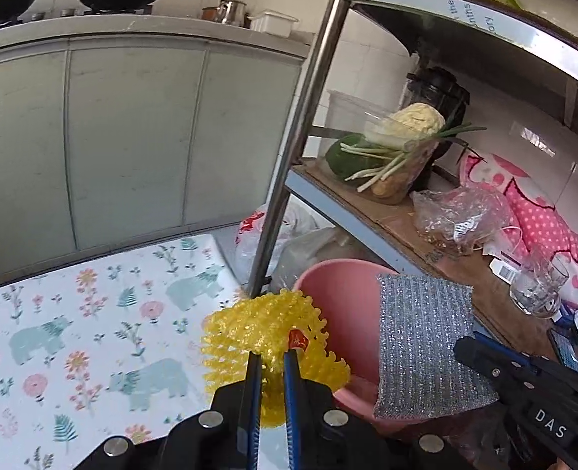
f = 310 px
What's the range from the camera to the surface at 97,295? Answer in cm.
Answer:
25.0
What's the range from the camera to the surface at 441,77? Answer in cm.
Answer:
56.0
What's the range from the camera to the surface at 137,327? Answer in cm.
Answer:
24.1
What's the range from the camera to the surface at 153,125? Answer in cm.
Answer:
80.4
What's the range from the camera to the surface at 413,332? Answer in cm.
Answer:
20.8
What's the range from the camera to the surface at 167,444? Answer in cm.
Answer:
5.5
